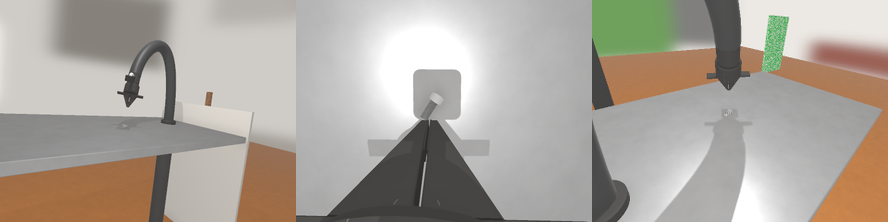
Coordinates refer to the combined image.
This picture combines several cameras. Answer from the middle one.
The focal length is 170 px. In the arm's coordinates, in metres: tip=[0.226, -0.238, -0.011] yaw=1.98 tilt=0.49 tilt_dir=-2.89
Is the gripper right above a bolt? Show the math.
Bolt: pixel (432, 105)
Going straight down, the gripper lands at: (430, 107)
Error right in the image ~ 0.001 m
Error up in the image ~ 0.003 m
Image right, in the arm's axes = (cos(yaw), sin(yaw)) = (cos(1.98), sin(1.98)) = (-0.398, 0.917)
Image up, in the arm's axes = (-sin(yaw), cos(yaw)) = (-0.917, -0.398)
Move = error right * image right + error up * image up = 0.001 * (-0.398, 0.917) + 0.003 * (-0.917, -0.398) = (-0.003, 0.000) m
New position = tip + move = (0.226, -0.238) + (-0.003, 0.000) = (0.223, -0.238) m
Distance to move = sqrt((-0.003)**2 + 0.000**2) = 0.003 m
Lined up (within 0.02 m)? 0.003 < 0.02, so yes
